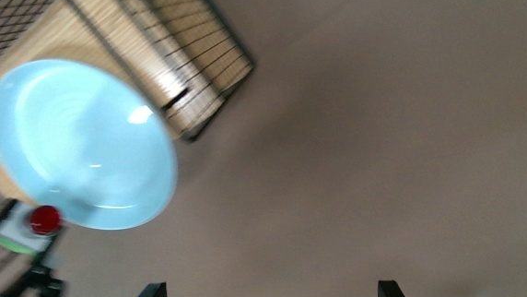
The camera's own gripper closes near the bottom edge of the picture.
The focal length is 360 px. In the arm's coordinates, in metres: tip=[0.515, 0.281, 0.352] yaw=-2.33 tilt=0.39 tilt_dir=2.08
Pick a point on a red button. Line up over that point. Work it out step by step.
Red button: at (43, 219)
Spot straight below the gripper: (317, 79)
Offset right in the image ~ -0.265 m
Offset up in the image ~ -0.091 m
Image right, in the arm's axes = (cos(yaw), sin(yaw)) = (cos(-2.33), sin(-2.33)) = (-0.688, -0.725)
Image up, in the arm's axes = (-sin(yaw), cos(yaw)) = (0.725, -0.688)
Move = offset right * image right + offset up * image up = -0.265 * (-0.688, -0.725) + (-0.091) * (0.725, -0.688) = (0.116, 0.255) m
Goal = tip + move = (0.515, 0.281) + (0.116, 0.255) = (0.631, 0.536) m
Distance to move = sqrt(0.116**2 + 0.255**2) = 0.280 m
Already lined up (within 0.02 m)? 0.280 >= 0.02, so no
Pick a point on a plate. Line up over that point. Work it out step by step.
Plate: at (87, 148)
Spot straight below the gripper: (317, 79)
Offset right in the image ~ -0.219 m
Offset up in the image ~ -0.025 m
Image right, in the arm's axes = (cos(yaw), sin(yaw)) = (cos(-2.33), sin(-2.33)) = (-0.688, -0.725)
Image up, in the arm's axes = (-sin(yaw), cos(yaw)) = (0.725, -0.688)
Move = offset right * image right + offset up * image up = -0.219 * (-0.688, -0.725) + (-0.025) * (0.725, -0.688) = (0.133, 0.176) m
Goal = tip + move = (0.515, 0.281) + (0.133, 0.176) = (0.648, 0.457) m
Distance to move = sqrt(0.133**2 + 0.176**2) = 0.221 m
Already lined up (within 0.02 m)? 0.221 >= 0.02, so no
